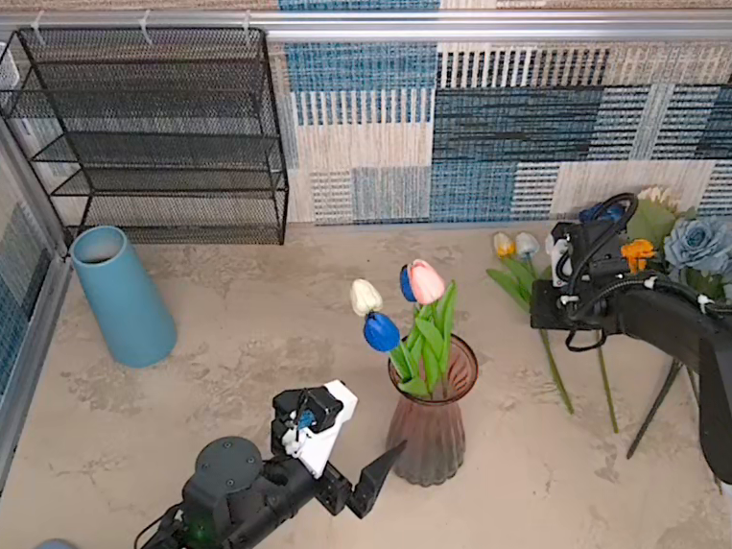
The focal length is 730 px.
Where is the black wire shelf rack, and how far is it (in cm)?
(152, 134), 112.5 cm
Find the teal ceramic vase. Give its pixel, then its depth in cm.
(120, 296), 92.0 cm
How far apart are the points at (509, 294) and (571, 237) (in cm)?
24.3
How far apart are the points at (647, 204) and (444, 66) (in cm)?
38.6
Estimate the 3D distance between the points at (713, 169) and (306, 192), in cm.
68.0
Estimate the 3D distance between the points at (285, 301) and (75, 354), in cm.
32.1
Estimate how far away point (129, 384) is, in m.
1.047
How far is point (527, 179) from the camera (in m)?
1.229
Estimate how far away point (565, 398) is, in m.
1.023
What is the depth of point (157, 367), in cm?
106.5
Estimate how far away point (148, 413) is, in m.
1.013
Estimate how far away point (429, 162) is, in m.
1.193
